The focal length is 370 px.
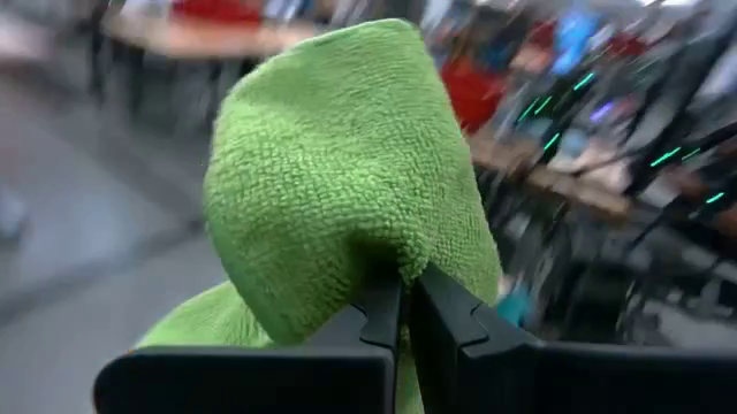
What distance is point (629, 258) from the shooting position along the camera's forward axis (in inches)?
19.87

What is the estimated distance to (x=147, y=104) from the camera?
2986mm

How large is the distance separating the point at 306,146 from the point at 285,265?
3.3 cm

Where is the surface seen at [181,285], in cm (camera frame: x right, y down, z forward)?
(-91.6, 36.6, 179.2)

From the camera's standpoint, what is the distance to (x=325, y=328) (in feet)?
0.211

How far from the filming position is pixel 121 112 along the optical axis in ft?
10.888

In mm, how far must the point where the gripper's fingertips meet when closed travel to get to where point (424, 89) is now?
57

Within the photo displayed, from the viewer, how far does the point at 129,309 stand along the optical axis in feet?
5.311

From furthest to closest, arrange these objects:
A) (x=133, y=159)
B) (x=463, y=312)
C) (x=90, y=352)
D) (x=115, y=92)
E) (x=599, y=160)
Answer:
(x=115, y=92) → (x=133, y=159) → (x=599, y=160) → (x=90, y=352) → (x=463, y=312)

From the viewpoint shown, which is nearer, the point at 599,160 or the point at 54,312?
the point at 54,312

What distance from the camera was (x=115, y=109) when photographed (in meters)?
3.329

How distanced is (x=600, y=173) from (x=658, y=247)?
39.5 cm

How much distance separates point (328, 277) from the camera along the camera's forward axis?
3.77 inches

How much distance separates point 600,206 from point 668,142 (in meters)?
0.459

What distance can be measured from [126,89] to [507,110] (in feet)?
8.939

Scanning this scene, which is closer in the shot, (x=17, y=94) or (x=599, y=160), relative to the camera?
(x=599, y=160)

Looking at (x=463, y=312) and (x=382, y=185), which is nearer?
(x=463, y=312)

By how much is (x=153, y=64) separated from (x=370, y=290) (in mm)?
3396

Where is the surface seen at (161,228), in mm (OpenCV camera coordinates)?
(-1196, 104, 2121)

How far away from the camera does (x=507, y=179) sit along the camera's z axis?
1.610m

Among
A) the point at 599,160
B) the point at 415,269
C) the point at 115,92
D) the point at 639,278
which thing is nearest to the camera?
the point at 415,269

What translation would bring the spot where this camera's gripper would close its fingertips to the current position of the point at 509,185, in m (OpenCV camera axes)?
(0.588, -0.125, 1.496)

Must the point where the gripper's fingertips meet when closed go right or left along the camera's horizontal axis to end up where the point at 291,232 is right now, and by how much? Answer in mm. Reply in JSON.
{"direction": "left", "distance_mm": 30}

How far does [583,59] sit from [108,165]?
11.565 ft

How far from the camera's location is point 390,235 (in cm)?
9.3

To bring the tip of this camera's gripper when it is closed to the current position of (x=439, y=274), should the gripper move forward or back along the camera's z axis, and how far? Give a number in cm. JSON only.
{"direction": "back", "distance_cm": 2.0}

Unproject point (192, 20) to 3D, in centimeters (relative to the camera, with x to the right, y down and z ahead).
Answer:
(-127.9, -136.8, 265.5)
